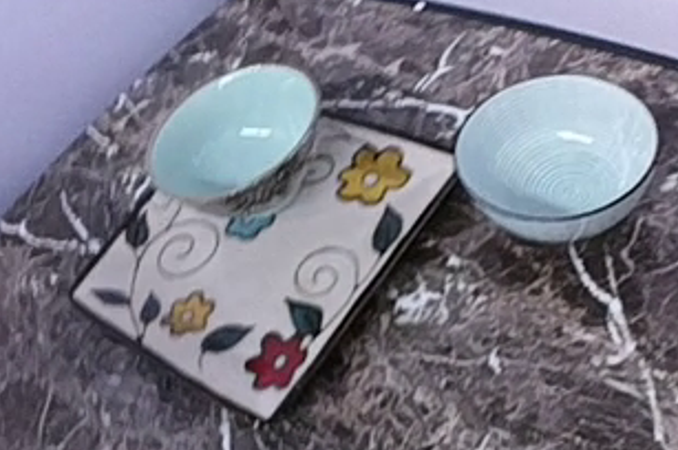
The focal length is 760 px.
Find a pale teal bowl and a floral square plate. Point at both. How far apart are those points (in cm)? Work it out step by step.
Pale teal bowl: pixel (557, 153), depth ≈ 43.3 cm
Floral square plate: pixel (241, 301), depth ≈ 45.7 cm
Gap across the image ≈ 20.8 cm
Depth gap = 45.7 - 43.3 = 2.4 cm
Total distance = √(gap across the image² + depth gap²) = √(20.8² + 2.4²) = 20.9 cm
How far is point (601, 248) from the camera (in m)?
0.421
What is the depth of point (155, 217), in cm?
51.9
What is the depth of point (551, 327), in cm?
40.0
